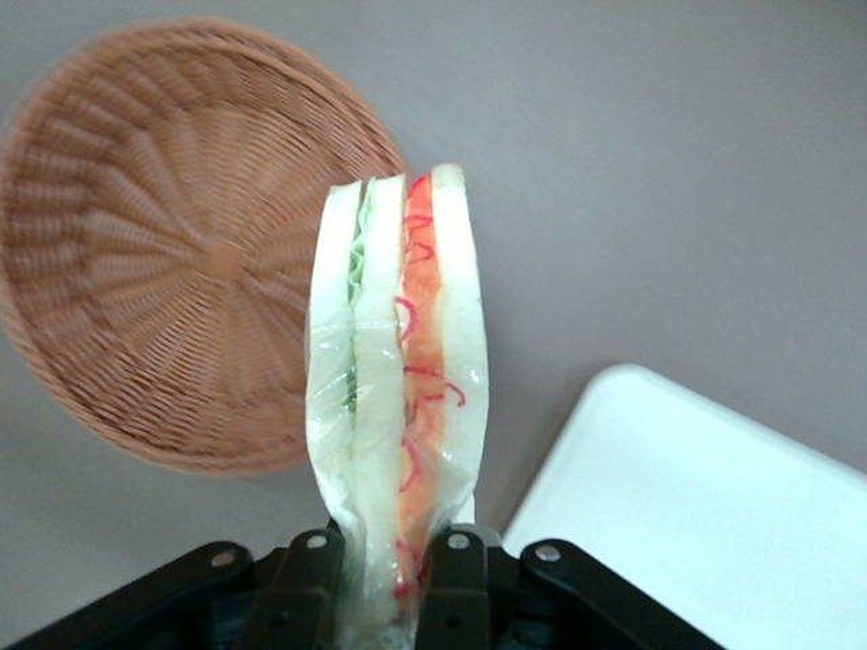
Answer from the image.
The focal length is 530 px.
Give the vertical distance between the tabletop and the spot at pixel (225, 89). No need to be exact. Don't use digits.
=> Twenty-three millimetres.
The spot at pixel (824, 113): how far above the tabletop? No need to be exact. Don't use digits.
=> Zero millimetres.
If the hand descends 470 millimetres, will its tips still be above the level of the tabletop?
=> Nope.
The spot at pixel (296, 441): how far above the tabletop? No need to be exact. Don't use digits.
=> Forty-nine millimetres.
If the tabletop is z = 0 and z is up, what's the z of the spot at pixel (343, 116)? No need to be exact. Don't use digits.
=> Fifty-five millimetres.
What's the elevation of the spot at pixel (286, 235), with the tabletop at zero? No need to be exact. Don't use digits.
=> Sixteen millimetres.
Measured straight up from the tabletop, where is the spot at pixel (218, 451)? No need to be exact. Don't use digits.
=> Forty-four millimetres.
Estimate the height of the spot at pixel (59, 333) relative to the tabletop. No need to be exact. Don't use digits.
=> Thirty-five millimetres.
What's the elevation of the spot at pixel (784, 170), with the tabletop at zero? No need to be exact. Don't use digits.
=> Zero millimetres.
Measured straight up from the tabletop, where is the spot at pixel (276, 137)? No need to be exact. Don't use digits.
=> Fifteen millimetres.
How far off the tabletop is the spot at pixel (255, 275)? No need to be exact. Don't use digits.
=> Sixteen millimetres.
